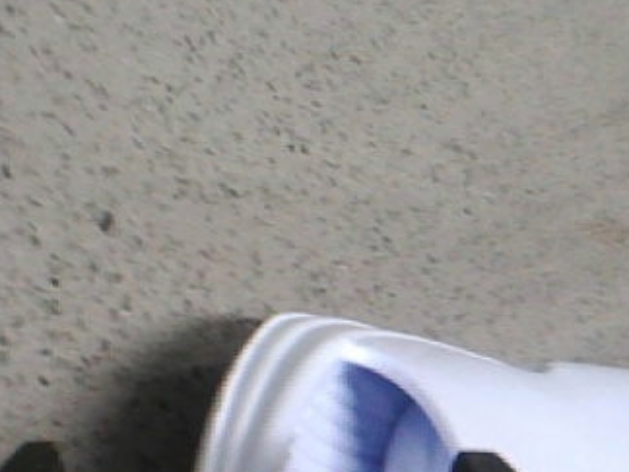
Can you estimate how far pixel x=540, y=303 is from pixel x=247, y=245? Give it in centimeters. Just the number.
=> 12.3
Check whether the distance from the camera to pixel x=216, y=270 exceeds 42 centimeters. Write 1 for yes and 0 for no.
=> 0
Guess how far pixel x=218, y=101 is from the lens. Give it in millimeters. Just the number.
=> 231
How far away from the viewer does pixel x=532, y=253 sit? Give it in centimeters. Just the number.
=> 31.4
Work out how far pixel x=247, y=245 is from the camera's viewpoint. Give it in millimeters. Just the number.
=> 219
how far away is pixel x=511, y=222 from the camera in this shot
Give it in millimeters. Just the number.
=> 312
